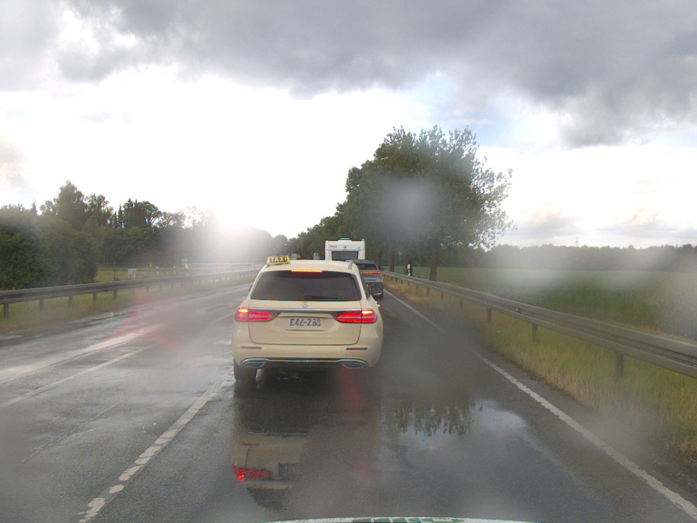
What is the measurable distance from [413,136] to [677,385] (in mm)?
46968

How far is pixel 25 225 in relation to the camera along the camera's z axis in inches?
1816

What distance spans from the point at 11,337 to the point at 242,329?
9.56m

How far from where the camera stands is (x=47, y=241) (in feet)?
155

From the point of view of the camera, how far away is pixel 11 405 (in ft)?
24.4

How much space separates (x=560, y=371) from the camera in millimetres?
9177

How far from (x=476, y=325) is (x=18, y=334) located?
401 inches

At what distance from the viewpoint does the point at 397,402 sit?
7.65m

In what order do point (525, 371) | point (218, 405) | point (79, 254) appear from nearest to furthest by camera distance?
point (218, 405) → point (525, 371) → point (79, 254)

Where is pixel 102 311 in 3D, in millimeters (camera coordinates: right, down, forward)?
(-7336, 1412, 21242)

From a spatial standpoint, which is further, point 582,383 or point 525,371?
point 525,371

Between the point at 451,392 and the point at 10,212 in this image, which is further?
the point at 10,212

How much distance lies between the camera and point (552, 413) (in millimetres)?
7018

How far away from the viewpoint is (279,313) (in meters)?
7.86

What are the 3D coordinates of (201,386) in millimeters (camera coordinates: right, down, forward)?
(-1587, 1285, 7631)

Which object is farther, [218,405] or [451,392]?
[451,392]

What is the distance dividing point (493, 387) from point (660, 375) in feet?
7.06

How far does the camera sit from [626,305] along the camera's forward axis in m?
27.4

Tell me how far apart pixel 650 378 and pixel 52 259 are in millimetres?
46357

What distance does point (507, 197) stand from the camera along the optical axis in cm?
5185

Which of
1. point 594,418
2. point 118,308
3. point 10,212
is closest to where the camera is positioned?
point 594,418

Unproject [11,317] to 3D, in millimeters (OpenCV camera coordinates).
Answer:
(-8487, 1330, 18010)

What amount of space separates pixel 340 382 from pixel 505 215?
40.9 metres
